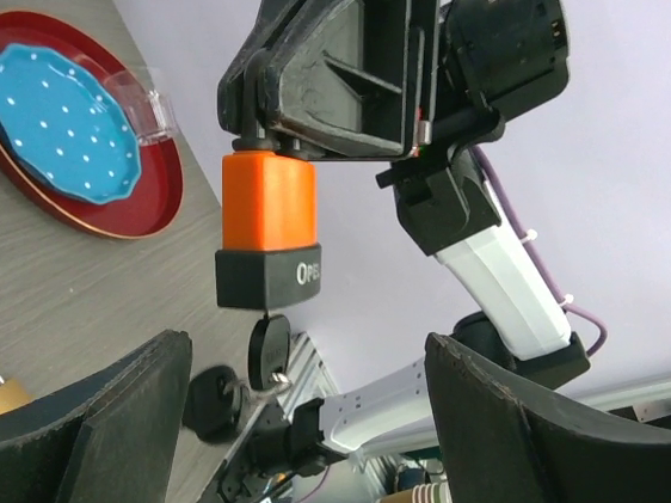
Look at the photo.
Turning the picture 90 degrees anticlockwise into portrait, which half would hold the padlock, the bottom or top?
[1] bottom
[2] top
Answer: [1] bottom
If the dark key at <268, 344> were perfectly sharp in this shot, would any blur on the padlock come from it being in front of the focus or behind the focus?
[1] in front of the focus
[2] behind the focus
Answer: [2] behind the focus
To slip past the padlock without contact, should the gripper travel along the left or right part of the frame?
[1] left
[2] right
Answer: [2] right
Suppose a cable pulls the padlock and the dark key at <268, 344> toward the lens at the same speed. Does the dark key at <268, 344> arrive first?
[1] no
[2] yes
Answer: [2] yes
